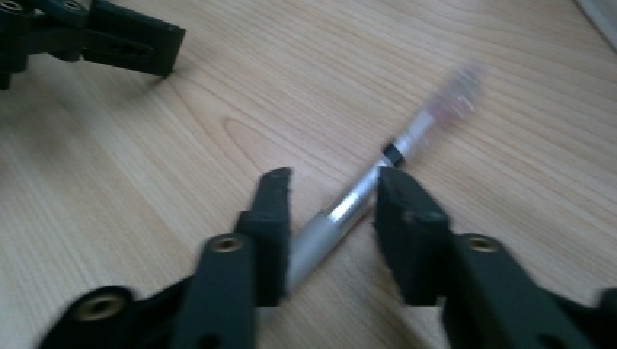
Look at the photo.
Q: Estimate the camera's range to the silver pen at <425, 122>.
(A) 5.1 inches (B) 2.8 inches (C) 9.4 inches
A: A
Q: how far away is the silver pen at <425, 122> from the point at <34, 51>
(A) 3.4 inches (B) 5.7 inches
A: B
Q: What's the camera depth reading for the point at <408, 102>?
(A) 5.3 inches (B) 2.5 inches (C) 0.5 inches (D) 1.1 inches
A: A
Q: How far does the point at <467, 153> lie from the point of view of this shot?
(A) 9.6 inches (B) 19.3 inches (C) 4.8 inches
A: C
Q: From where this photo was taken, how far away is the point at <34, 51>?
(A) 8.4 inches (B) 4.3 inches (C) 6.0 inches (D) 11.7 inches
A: B
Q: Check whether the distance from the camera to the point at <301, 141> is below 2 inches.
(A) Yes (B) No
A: B
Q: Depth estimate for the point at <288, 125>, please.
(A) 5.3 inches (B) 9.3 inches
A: A
